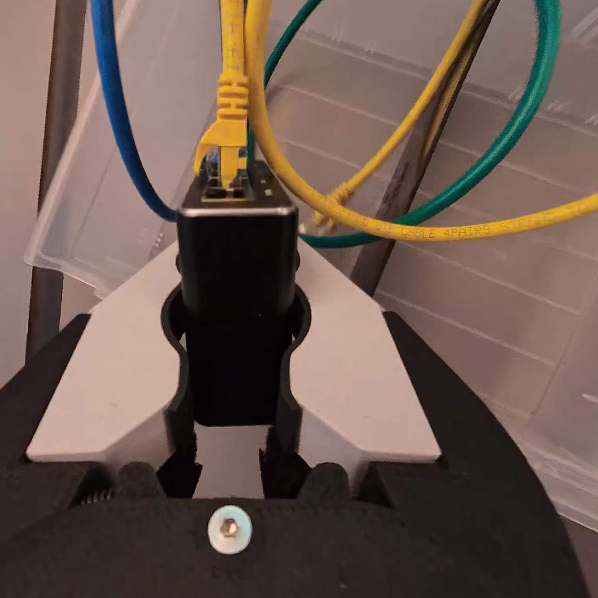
**depth from camera for the surface at (x=161, y=76)
Answer in centimeters.**
17.8

**Along the viewing direction, how far away is the surface at (x=594, y=480)? Answer in centimeters.**
20.7

**Is the surface at (x=489, y=12) further away from the camera than the surface at (x=214, y=70)? True or false?**
false

**Taking depth into account, what's the distance between the surface at (x=594, y=480) and the surface at (x=551, y=436)? Answer in centimeters.**
4.6

**What's the range from the camera to the surface at (x=365, y=195)? Answer in centimeters.**
24.7

